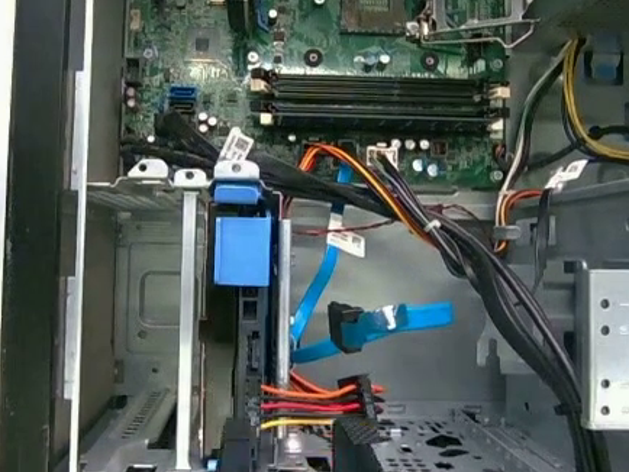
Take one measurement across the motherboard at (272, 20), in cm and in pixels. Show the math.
Actual span ≈ 23.6 cm
Edge pixels: (128, 15), (502, 30)
Apparent span = √((502 - 128)² + (30 - 15)²) = 374 px
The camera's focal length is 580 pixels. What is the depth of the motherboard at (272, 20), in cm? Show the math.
Depth = focal length × actual span / apparent span = 580 × 23.6 / 374 = 36.6 cm
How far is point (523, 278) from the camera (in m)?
0.314
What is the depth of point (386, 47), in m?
0.370
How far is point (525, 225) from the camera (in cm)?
34.2
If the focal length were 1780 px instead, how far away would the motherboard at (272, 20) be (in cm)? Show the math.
Depth = focal length × actual span / apparent span = 1780 × 23.6 / 374 = 112.3 cm
